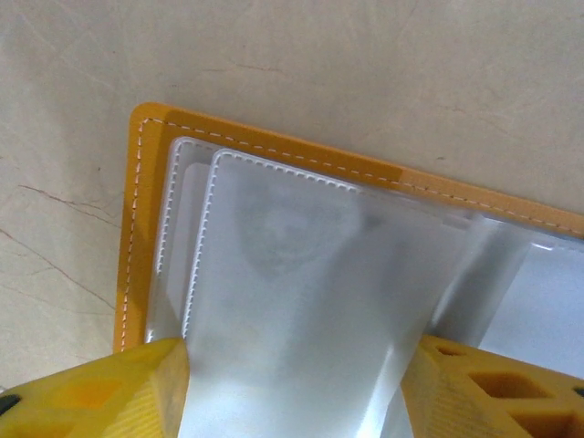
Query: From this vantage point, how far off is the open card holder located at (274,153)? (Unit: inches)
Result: That's 3.2 in.
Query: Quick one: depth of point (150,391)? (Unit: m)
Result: Looks like 0.070 m.
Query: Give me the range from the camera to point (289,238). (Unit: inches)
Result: The camera is 3.2 in from point (289,238).
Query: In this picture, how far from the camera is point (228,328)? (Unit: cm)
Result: Estimated at 9.0 cm.
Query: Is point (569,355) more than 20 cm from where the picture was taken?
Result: no
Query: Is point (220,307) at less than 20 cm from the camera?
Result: yes
